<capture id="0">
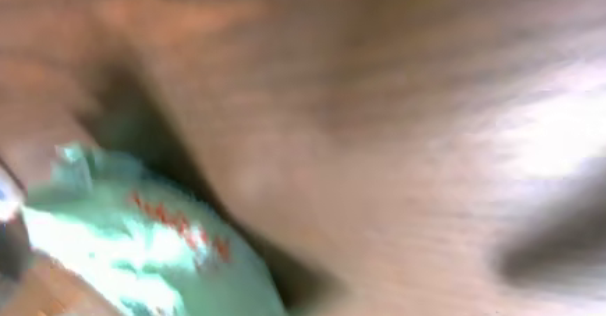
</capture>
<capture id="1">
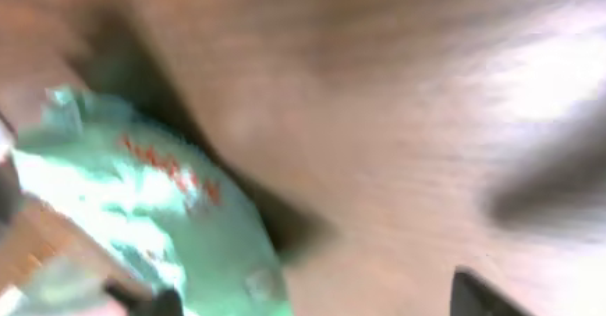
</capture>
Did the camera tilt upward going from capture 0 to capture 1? no
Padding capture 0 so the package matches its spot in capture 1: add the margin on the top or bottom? bottom
